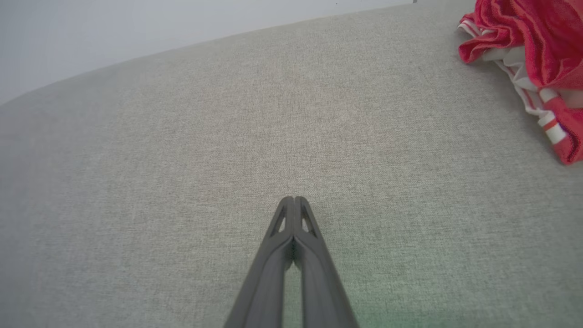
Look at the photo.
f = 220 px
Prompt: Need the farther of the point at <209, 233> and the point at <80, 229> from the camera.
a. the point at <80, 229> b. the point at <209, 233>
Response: a

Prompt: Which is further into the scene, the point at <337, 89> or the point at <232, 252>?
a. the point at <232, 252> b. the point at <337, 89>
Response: b

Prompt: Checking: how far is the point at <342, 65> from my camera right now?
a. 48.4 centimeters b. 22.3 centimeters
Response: b

